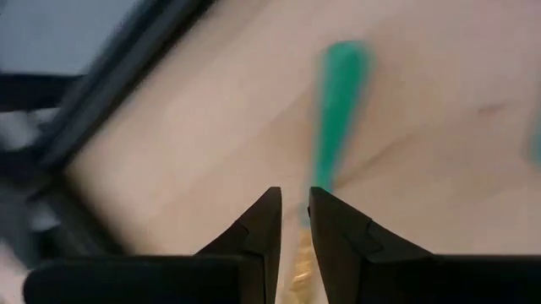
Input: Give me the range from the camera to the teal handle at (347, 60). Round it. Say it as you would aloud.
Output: Five inches
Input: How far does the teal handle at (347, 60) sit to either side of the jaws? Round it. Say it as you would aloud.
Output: Right: one inch
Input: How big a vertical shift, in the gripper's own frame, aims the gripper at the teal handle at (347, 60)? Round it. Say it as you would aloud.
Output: Up: two inches
